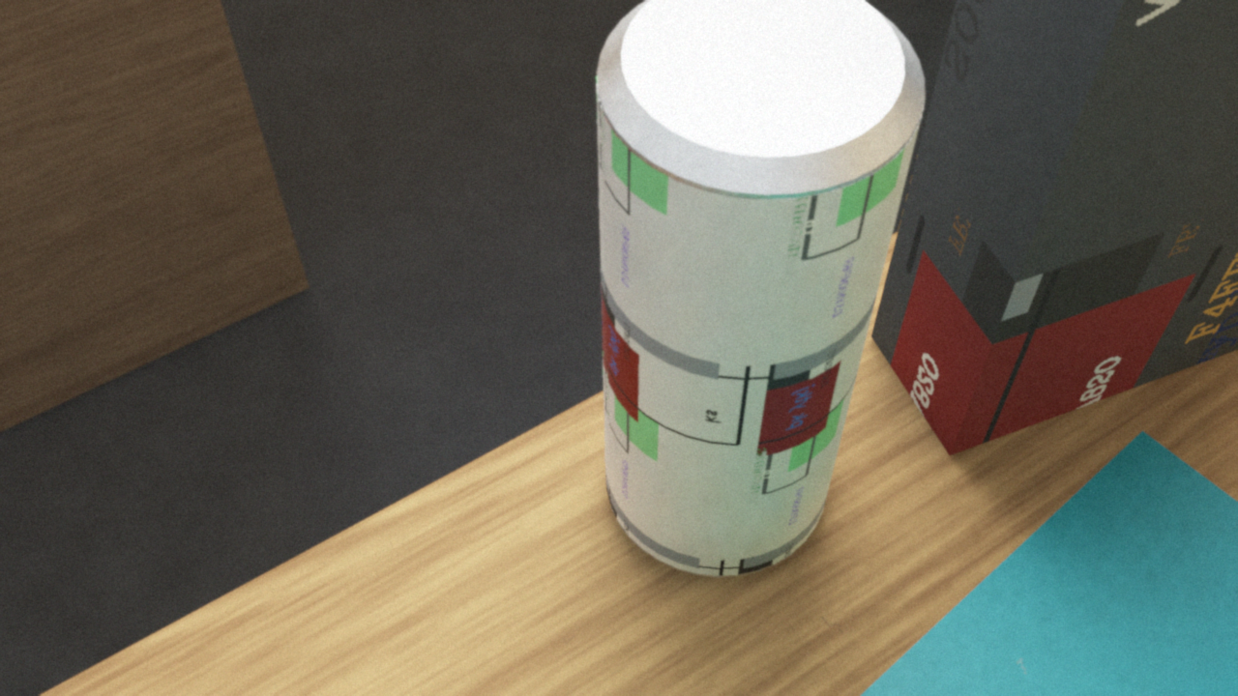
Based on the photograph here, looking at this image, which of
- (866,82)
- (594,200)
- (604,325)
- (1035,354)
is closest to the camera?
(866,82)

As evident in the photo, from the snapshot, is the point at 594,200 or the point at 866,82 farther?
the point at 594,200

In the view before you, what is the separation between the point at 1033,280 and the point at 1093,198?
2.3 cm

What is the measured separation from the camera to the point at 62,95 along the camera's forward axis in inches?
46.08

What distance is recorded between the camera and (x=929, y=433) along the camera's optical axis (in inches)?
12.64

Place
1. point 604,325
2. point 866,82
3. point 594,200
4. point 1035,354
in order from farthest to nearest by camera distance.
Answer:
point 594,200 > point 1035,354 > point 604,325 > point 866,82

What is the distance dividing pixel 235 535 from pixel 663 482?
1159mm

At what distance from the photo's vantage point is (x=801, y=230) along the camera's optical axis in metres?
0.199

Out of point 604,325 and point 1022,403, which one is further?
point 1022,403

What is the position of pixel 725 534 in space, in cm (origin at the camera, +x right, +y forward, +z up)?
(2.3, 27.6, -4.0)

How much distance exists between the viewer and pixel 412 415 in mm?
1427

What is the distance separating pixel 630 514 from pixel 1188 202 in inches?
5.34

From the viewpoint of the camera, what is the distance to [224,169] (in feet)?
4.386

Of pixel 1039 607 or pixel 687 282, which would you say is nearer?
pixel 687 282

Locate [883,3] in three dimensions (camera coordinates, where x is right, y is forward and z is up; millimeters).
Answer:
(382, 1852, 498)

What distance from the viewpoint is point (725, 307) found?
21.5cm

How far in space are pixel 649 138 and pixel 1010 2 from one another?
83 mm

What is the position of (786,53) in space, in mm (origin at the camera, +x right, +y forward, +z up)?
(27, 205, 47)

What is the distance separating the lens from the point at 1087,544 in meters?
0.302

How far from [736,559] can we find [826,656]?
0.030 metres

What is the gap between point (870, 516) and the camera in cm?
30.7

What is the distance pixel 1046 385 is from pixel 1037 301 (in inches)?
1.62

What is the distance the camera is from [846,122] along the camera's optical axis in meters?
0.196
